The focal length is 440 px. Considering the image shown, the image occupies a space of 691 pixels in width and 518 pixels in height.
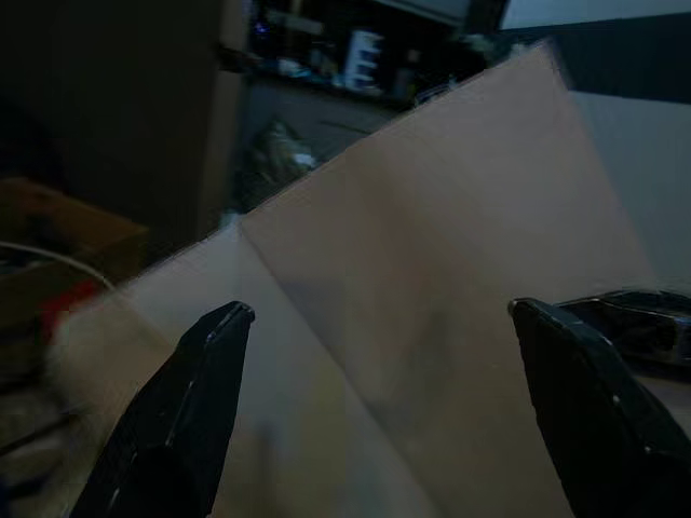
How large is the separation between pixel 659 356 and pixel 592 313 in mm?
24

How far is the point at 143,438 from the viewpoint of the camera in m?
0.067

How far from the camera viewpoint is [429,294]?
0.171m

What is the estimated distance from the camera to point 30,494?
85.7cm

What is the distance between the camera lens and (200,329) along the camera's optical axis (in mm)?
90

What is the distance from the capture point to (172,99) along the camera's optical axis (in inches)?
35.02

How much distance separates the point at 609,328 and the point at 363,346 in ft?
0.300

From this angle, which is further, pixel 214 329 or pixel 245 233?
pixel 245 233

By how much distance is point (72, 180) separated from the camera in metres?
0.926

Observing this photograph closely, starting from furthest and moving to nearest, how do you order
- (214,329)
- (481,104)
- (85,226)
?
1. (85,226)
2. (481,104)
3. (214,329)

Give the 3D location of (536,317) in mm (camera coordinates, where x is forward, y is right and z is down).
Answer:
(98, 41, 15)

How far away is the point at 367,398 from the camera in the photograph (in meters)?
0.187

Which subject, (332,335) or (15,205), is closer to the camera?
(332,335)

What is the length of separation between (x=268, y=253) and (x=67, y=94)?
924 millimetres

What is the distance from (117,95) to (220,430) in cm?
97.2

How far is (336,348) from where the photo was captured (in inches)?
7.36

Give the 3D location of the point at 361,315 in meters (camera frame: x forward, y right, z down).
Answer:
(0.182, 0.004, 0.027)

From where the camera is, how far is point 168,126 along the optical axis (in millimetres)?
906

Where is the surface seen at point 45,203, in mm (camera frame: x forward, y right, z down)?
(834, -585, -91)

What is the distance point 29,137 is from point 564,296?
103.7cm

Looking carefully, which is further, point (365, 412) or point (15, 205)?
point (15, 205)

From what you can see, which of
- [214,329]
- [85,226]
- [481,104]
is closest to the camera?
[214,329]

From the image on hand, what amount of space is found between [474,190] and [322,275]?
0.069 m
